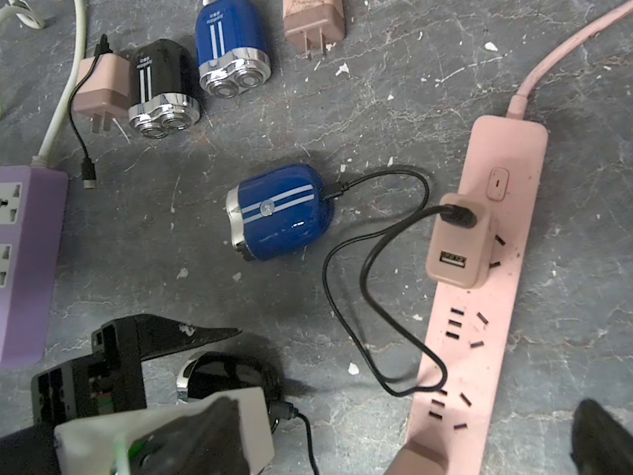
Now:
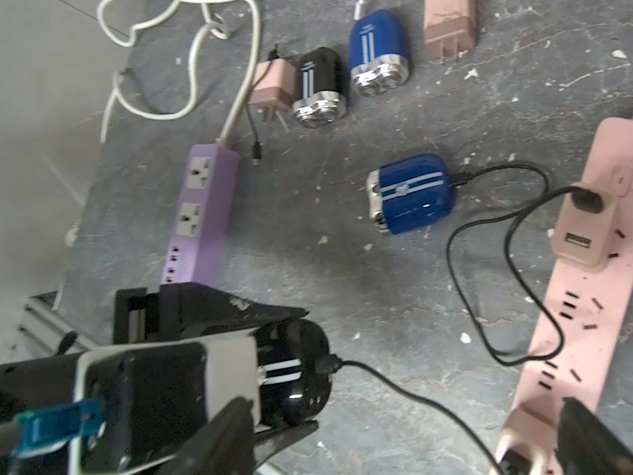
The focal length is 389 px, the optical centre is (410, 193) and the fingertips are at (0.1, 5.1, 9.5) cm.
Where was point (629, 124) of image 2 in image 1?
[503, 122]
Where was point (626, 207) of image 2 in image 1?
[504, 213]
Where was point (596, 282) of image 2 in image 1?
[480, 295]
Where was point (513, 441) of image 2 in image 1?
out of view
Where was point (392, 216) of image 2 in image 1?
[257, 241]
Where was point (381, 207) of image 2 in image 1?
[243, 231]
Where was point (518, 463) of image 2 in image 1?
out of view
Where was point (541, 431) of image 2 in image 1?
[426, 471]
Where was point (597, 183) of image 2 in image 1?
[473, 190]
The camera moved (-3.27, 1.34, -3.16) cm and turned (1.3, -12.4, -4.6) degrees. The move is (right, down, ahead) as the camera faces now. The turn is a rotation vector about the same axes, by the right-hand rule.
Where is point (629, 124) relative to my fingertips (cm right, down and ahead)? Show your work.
In image 1: (503, 122)
Lens distortion: small
Without the rotation = (503, 122) rotated by (-1.3, 12.4, 4.6) degrees = (603, 138)
Disparity in x = 603 − 629 = -26 px
Pixels from centre = 603 − 410 = 193 px
Depth = (focal length × move right − pixels from centre × move ahead) ÷ disparity = (389 × (-3.27) − 193 × (-3.16)) ÷ (-26) = (-1272.03 − (-609.88)) ÷ (-26) = -662.15 ÷ (-26) = 25.5 cm
Right of the camera ≈ 14.5 cm
Down from the camera ≈ -4.2 cm
From the fingertips = (right, down, depth) − fingertips = (14.5, -4.2, 25.5) − (0.1, 5.1, 9.5) = (14.4, -9.3, 16.0) cm
Between the fingers? no
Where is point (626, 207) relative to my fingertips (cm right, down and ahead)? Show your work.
In image 1: (504, 213)
Lens distortion: small
Without the rotation = (504, 213) rotated by (-1.3, 12.4, 4.6) degrees = (597, 236)
Disparity in x = 597 − 626 = -29 px
Pixels from centre = 597 − 410 = 187 px
Depth = (focal length × move right − pixels from centre × move ahead) ÷ disparity = (389 × (-3.27) − 187 × (-3.16)) ÷ (-29) = (-1272.03 − (-590.92)) ÷ (-29) = -681.11 ÷ (-29) = 23.5 cm
Right of the camera = (x − centre x) × depth ÷ focal length = (626 − 410) × 23.5 ÷ 389 = 13.0 cm
Down from the camera = (y − centre y) × depth ÷ focal length = (207 − 193) × 23.5 ÷ 389 = 0.8 cm
From the fingertips = (right, down, depth) − fingertips = (13.0, 0.8, 23.5) − (0.1, 5.1, 9.5) = (12.9, -4.3, 14.0) cm
Between the fingers? no
